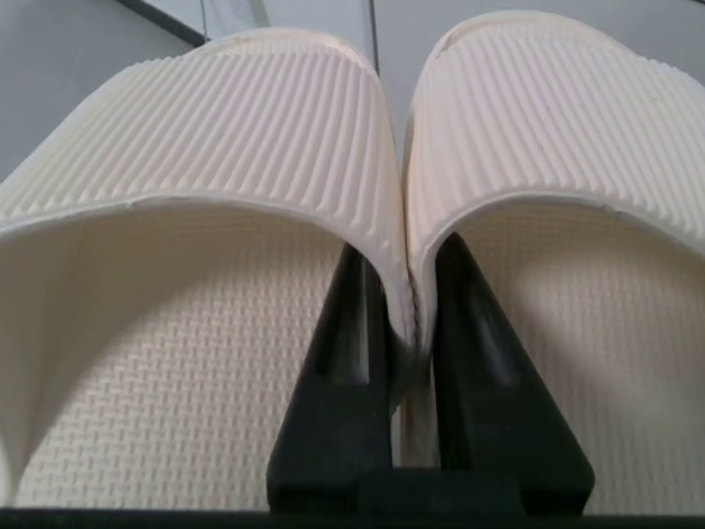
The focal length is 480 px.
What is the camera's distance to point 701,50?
0.277m

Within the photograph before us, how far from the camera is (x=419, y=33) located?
1.324ft

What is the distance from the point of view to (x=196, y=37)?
1442 mm

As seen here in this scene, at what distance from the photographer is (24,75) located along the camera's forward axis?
4.934 feet

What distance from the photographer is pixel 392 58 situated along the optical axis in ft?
1.470

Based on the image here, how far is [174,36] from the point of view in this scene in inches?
59.09

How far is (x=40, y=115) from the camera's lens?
144.4 cm

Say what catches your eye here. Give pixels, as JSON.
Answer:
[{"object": "slippers", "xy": [269, 162]}]

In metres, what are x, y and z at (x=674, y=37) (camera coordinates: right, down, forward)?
(0.192, -0.136, 0.280)

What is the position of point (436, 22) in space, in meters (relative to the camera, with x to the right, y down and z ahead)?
(0.068, -0.194, 0.385)

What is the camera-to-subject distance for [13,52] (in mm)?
1543
